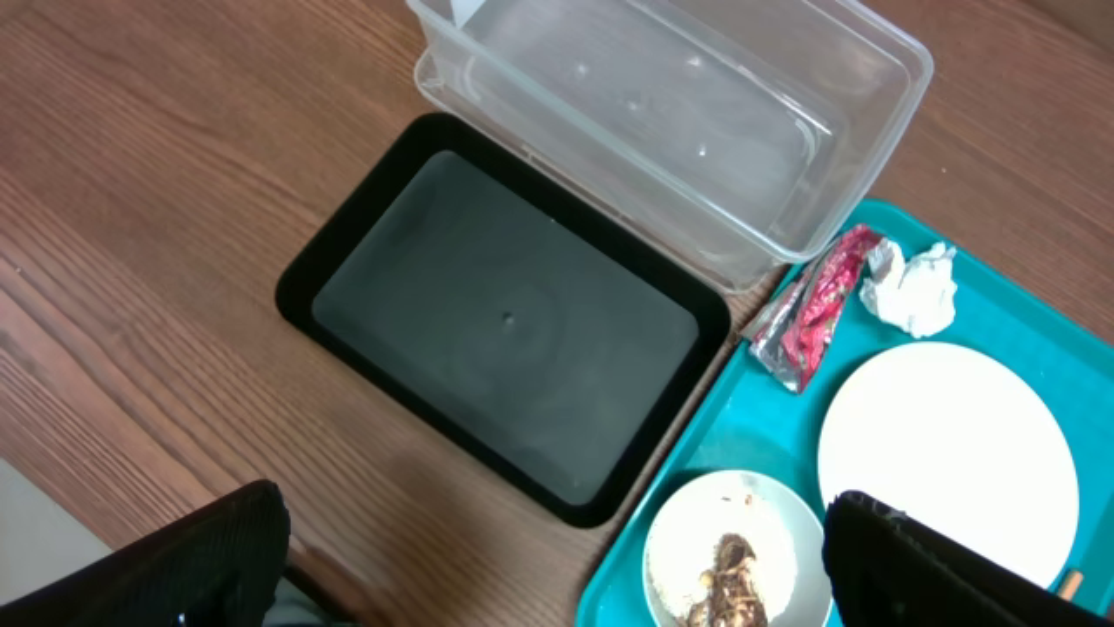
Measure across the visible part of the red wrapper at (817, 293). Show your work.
True size ≈ 12.9 cm
Edges: (768, 368), (863, 225)
Apparent size = √((863 − 768)² + (368 − 225)²) = 172 px
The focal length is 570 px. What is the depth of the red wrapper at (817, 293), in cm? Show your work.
Distance from the camera = focal length × true size / apparent size = 570 × 12.9 / 172 = 42.8 cm
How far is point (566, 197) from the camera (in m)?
0.423
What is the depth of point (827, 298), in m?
0.409
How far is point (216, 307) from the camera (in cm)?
40.3
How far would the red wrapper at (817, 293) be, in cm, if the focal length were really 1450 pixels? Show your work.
Distance from the camera = focal length × true size / apparent size = 1450 × 12.9 / 172 = 108.8 cm
